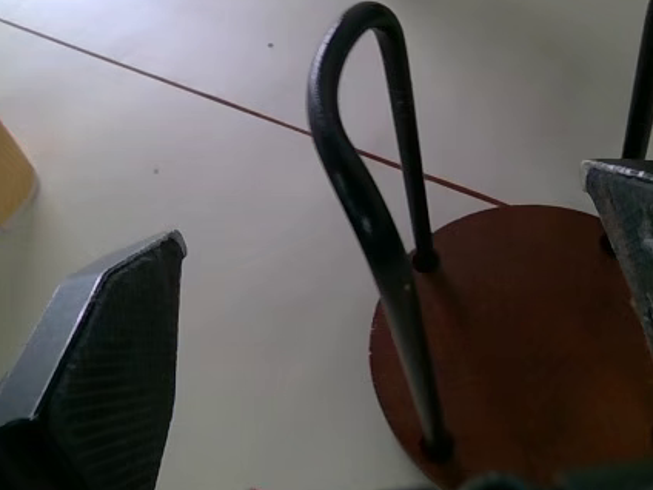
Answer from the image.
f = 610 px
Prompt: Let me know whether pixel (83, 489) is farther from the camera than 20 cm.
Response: No.

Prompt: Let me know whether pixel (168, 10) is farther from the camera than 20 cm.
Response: Yes.

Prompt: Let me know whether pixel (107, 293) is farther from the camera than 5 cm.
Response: Yes.

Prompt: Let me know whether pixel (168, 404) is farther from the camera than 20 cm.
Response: No.

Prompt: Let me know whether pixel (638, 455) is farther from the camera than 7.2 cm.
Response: Yes.

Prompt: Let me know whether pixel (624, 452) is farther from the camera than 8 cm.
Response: Yes.

